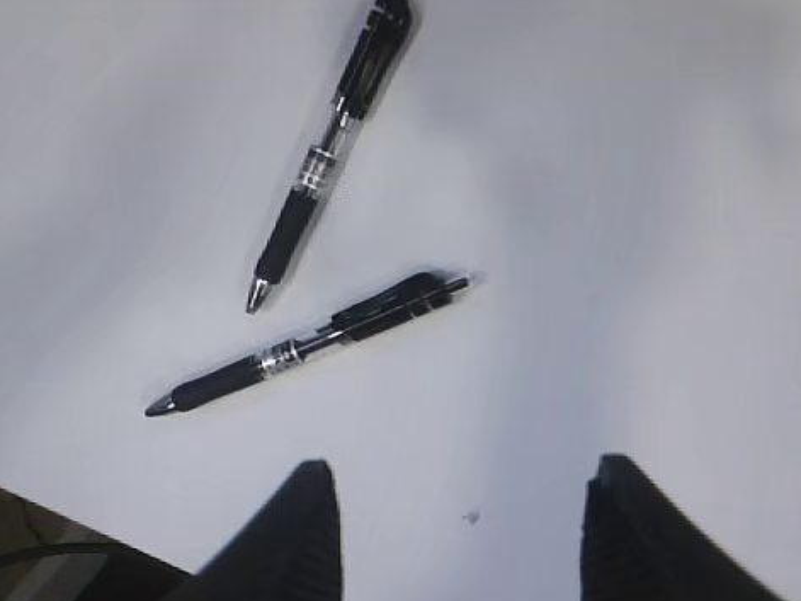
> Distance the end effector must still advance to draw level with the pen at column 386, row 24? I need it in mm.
Something like 236 mm.
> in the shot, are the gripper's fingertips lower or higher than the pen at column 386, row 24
The gripper's fingertips are lower in the shot.
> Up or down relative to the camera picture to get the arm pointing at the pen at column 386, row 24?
Up in the wrist-cam view.
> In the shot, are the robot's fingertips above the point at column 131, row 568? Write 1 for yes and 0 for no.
1.
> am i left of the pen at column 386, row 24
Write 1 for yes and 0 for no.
0
